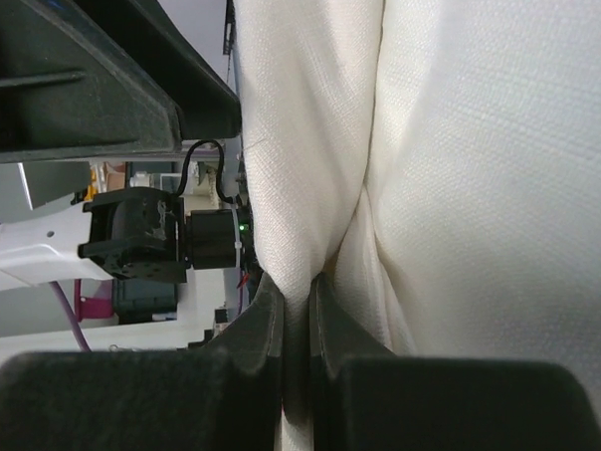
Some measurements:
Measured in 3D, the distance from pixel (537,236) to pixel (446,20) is 58 mm.
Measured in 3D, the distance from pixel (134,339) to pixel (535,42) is 2555 mm.
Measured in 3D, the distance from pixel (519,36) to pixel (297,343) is 88 mm.
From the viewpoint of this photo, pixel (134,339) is 2301 mm away.
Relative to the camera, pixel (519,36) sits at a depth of 74 mm.
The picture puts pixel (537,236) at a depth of 72 mm.
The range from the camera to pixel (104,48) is 108 mm.
